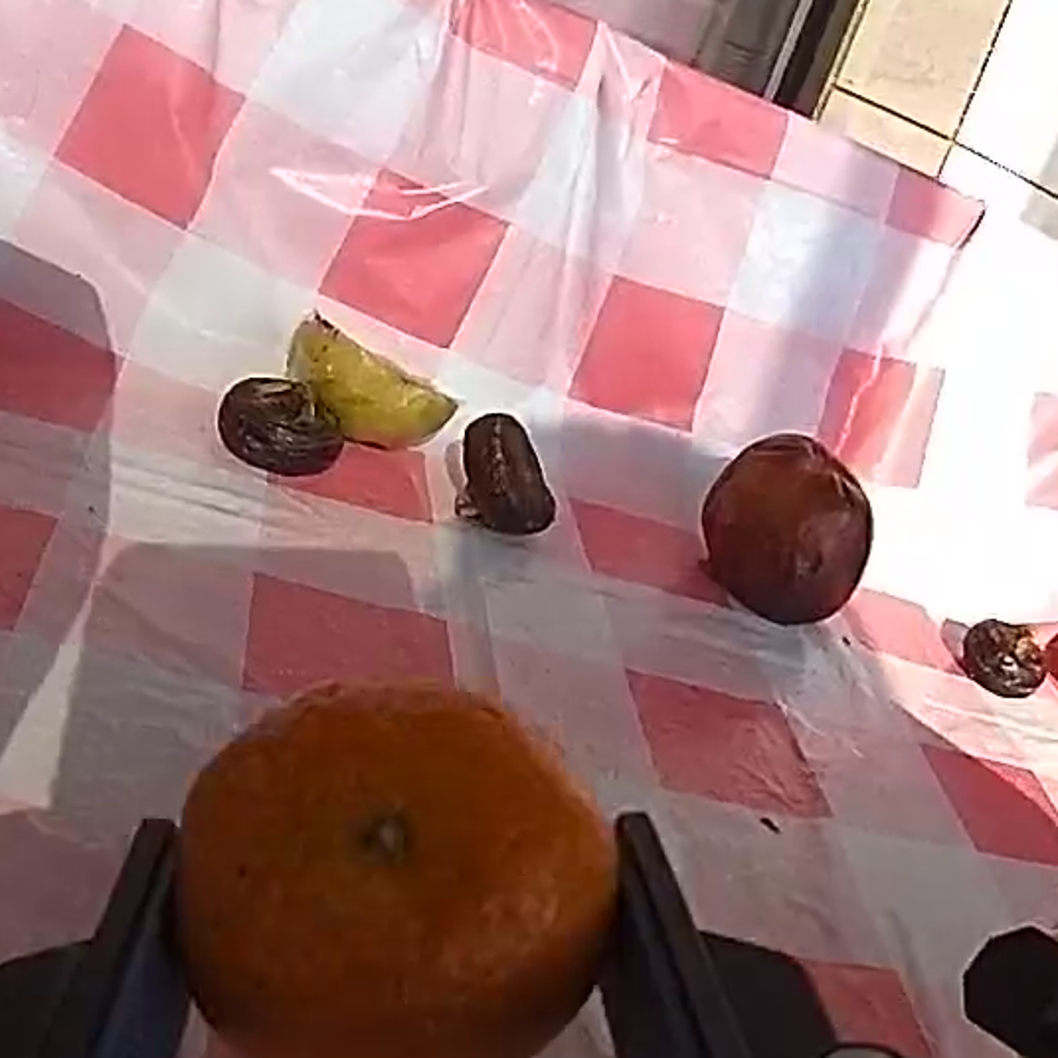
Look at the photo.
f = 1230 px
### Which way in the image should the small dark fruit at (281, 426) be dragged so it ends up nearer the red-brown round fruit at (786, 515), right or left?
Right

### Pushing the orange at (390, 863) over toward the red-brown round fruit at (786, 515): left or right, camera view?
Right

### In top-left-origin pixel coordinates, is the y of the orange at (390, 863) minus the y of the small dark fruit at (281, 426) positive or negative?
Positive

